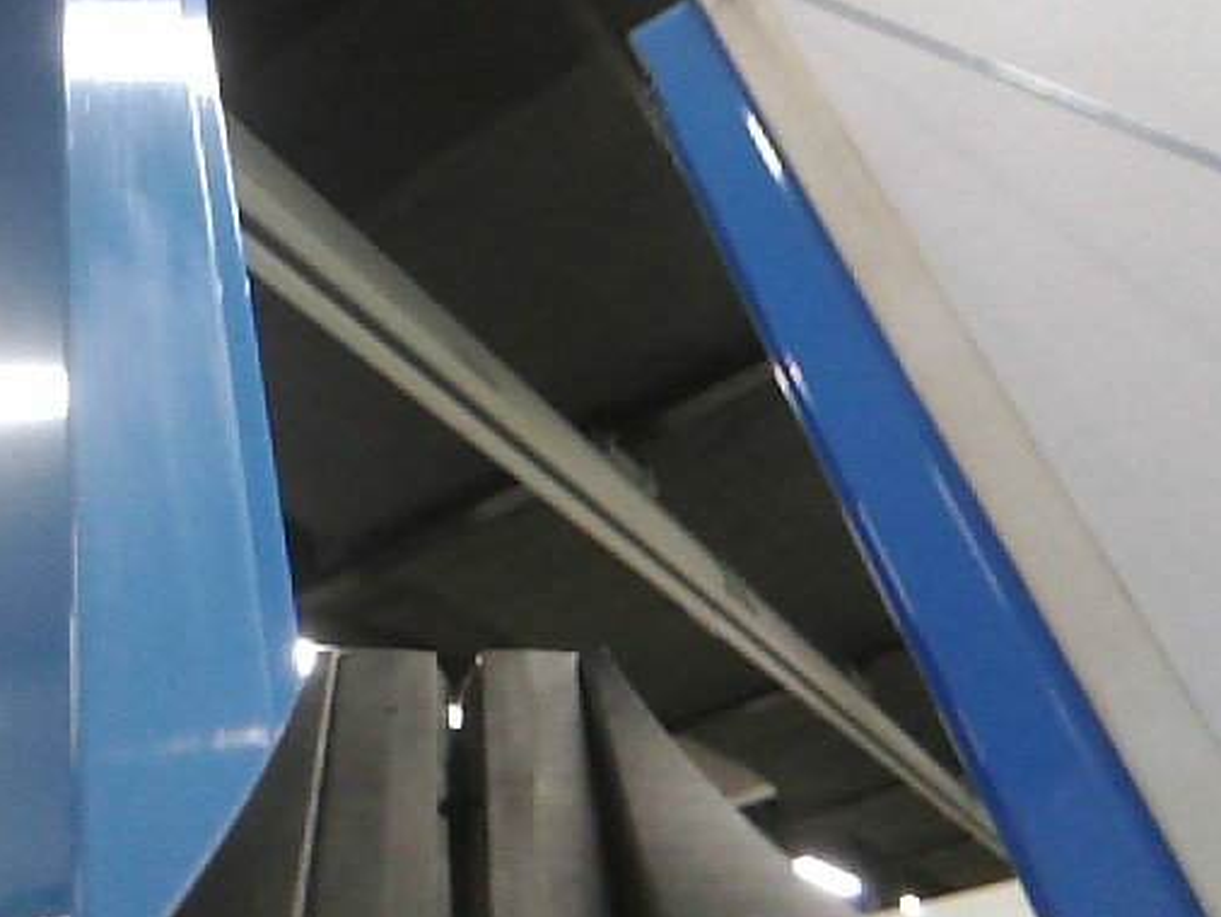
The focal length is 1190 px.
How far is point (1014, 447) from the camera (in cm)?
53.7
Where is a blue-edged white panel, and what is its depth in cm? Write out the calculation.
Location: (867, 534)
Endpoints: (867, 561), (980, 507)
Span in the image = sqrt((980 - 867)**2 + (561 - 507)**2) = 125 px
Actual span ~ 5.9 cm
Depth = focal length * actual span / span in the image = 1190 * 5.9 / 125 = 56.2 cm
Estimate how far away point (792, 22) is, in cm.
69.1
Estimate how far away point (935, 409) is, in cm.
55.6
